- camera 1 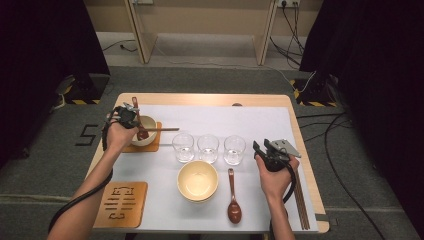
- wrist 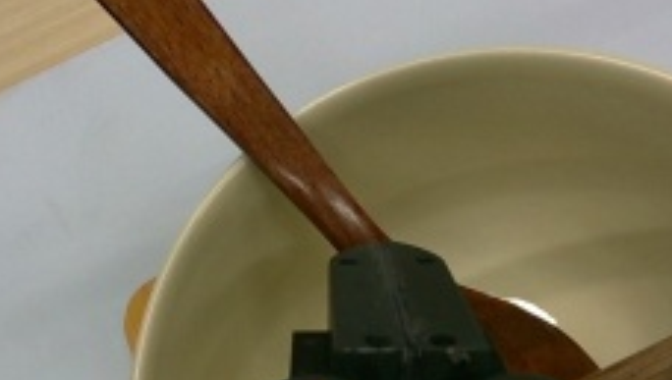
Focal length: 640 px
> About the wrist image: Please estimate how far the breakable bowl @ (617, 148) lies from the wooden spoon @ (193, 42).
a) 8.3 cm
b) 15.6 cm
a) 8.3 cm
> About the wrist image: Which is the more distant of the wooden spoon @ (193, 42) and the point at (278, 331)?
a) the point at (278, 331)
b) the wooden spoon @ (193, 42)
a) the point at (278, 331)
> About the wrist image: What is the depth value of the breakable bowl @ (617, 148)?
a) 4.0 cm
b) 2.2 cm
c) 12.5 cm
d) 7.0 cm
c) 12.5 cm
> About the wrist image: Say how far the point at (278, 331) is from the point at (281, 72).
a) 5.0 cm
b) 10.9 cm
b) 10.9 cm
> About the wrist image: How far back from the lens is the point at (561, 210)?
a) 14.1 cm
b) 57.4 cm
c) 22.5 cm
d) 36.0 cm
a) 14.1 cm
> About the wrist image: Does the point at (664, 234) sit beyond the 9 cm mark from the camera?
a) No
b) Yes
b) Yes
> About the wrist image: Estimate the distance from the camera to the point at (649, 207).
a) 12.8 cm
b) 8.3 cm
a) 12.8 cm
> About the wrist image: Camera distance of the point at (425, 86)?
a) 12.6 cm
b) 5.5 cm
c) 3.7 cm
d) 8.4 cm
a) 12.6 cm
